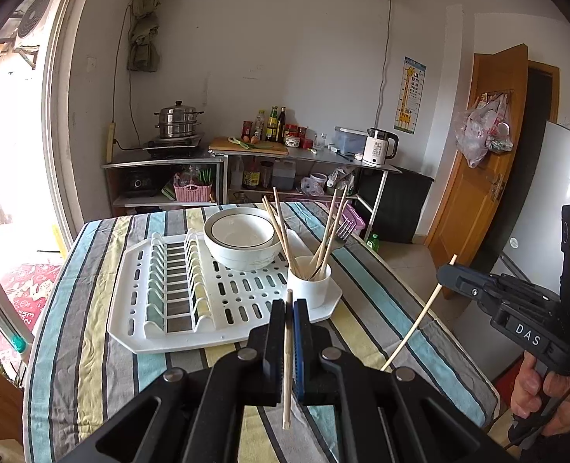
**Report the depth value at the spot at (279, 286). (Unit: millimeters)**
Maybe 417 mm.

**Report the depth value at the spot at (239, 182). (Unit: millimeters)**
Maybe 1615 mm.

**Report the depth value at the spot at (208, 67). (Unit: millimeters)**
Maybe 1293 mm.

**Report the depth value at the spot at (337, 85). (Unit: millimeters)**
Maybe 1493 mm.

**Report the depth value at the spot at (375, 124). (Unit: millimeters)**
Maybe 1682 mm.

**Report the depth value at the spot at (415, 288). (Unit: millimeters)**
Maybe 1519 mm.

